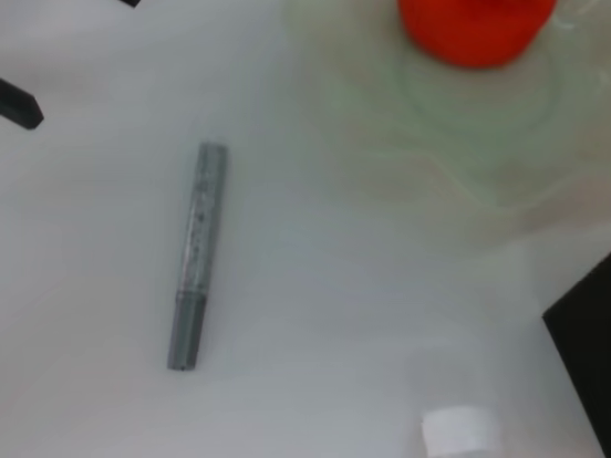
| lens-to-marker distance | 32 cm |
| the marker tip-to-tip length | 11 cm |
